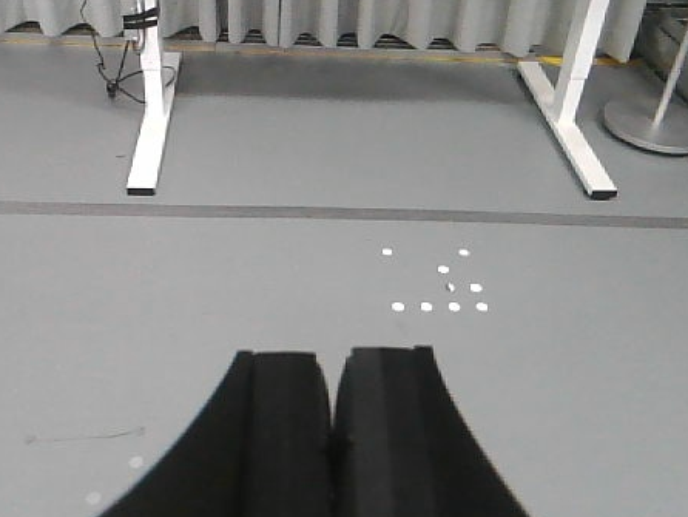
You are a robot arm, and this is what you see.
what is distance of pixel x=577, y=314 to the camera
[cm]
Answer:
Somewhere near 146.3 centimetres.
